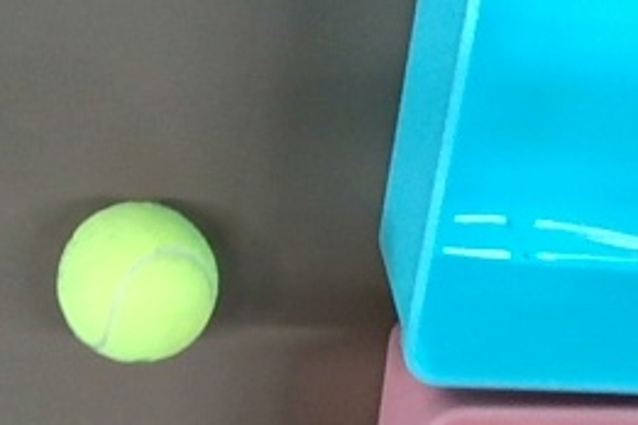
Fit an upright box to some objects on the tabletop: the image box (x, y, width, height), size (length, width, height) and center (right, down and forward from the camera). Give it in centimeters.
yellow tennis ball: [56, 200, 162, 161]; [6.2, 5.3, 5.9]; [-7.4, 2.3, 38.9] cm

